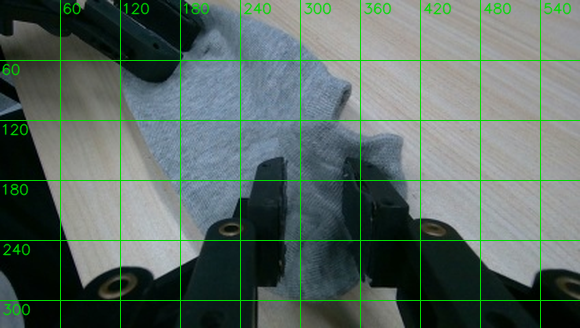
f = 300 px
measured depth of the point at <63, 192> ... 0.135 meters
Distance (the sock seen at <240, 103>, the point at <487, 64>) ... 0.119 meters
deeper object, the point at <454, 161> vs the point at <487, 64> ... the point at <487, 64>
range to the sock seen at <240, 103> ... 0.128 meters
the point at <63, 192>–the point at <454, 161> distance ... 0.172 meters
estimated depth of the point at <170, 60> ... 0.137 meters
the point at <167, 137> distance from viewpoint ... 0.124 meters
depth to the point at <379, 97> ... 0.140 meters
